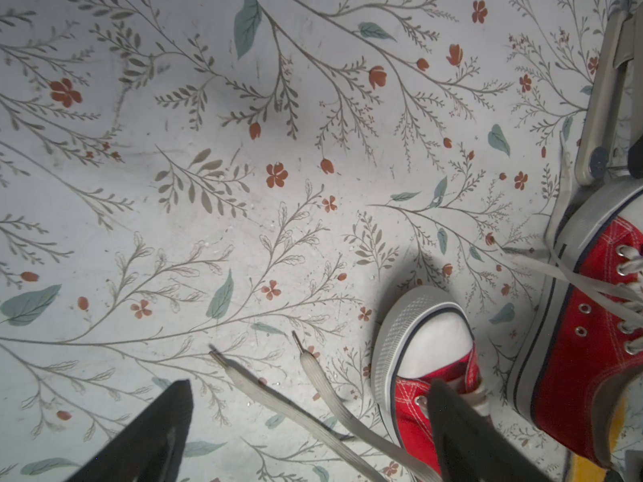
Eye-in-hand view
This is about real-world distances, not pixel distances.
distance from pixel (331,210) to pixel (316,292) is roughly 6.1 centimeters
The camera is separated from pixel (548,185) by 28.2 centimeters.
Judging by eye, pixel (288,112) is 18.9 centimeters from the camera.
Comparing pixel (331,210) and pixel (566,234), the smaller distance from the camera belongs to pixel (331,210).
